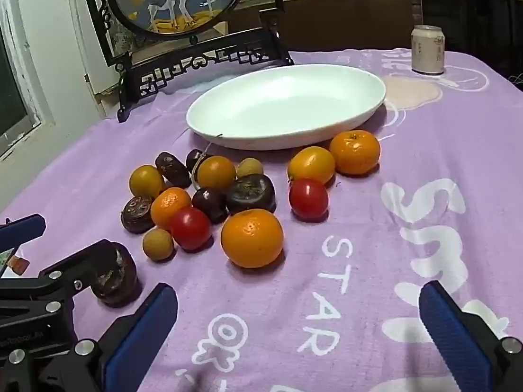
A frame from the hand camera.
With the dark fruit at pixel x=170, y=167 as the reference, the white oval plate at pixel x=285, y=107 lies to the right in the picture.
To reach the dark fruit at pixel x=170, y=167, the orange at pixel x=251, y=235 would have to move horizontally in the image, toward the left.
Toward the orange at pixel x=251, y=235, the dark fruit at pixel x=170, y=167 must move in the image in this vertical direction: down.
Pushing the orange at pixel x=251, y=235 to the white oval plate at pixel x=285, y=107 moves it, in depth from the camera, farther
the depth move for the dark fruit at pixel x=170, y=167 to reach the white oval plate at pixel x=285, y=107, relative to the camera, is farther
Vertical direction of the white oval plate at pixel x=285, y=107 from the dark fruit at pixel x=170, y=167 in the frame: up
